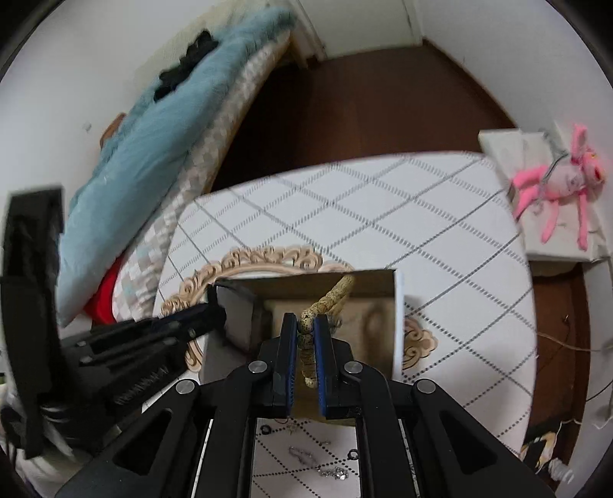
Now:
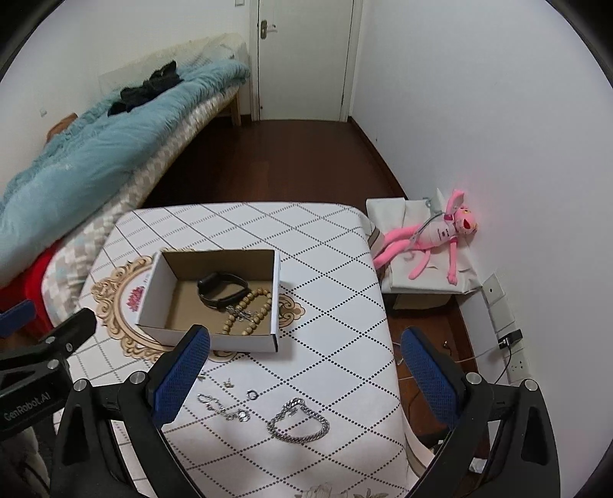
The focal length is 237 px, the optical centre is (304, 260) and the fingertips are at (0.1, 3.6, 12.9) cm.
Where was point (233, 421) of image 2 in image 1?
[329, 478]
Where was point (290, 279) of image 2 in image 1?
[416, 291]
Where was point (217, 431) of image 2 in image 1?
[308, 484]
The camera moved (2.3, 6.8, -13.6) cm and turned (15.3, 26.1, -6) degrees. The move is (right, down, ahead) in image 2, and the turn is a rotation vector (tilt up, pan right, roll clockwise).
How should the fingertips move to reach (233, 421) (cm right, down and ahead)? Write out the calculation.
Match in image 1: (329, 478)
Lens distortion: too large to triangulate
Depth by eye ≈ 23.0 cm
Right of the camera ≈ -8.6 cm
Down from the camera ≈ 19.5 cm
Offset = (right, down, depth) - fingertips = (-8.6, 19.5, 23.0) - (0.1, 3.6, 12.9) = (-8.7, 15.9, 10.1) cm
If I closed now, would that point be between the fingertips? no
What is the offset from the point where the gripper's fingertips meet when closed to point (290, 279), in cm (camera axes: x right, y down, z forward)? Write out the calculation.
Match in image 1: (416, 291)
Lens distortion: small
Without the rotation = (416, 291) rotated by (-15.3, -26.1, 6) degrees = (297, 360)
Disparity in y = 360 - 279 = 81 px
Pixels from centre = 360 - 260 = 100 px
Depth = (focal length · move down - pixels from centre · move ahead) / disparity = (237 · 6.8 - 100 · (-13.6)) / 81 = (1611.6 - (-1360)) / 81 = 2971.6 / 81 = 36.7 cm
Right of the camera = (x - centre x) · depth / focal length = (290 - 304) · 36.7 / 237 = -2.2 cm
Down from the camera = (y - centre y) · depth / focal length = (279 - 260) · 36.7 / 237 = 2.9 cm
Offset = (right, down, depth) - fingertips = (-2.2, 2.9, 36.7) - (0.1, 3.6, 12.9) = (-2.3, -0.7, 23.8) cm
If I closed now, would that point be between the fingertips? no
